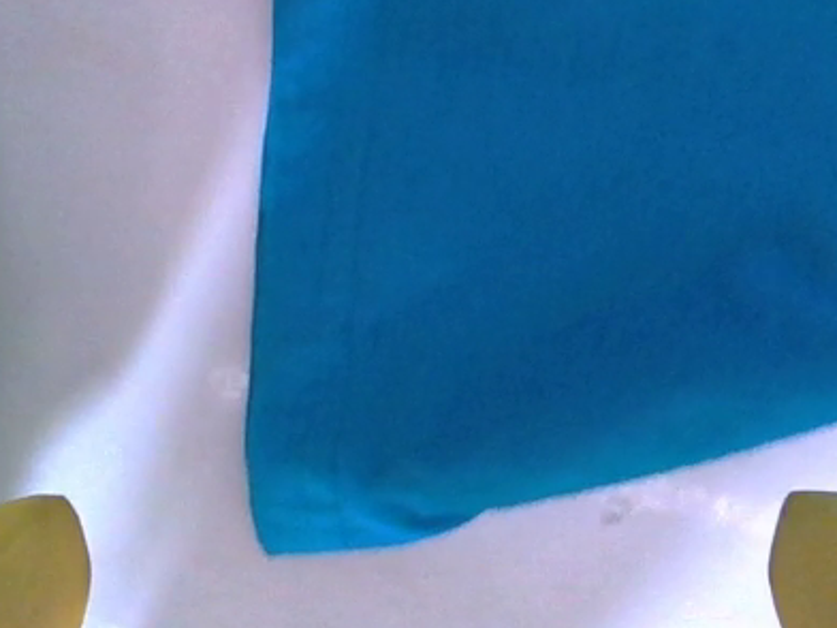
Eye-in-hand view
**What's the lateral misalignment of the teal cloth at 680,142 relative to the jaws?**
Right: 1.9 inches.

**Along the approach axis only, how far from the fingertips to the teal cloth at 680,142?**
3.0 inches.

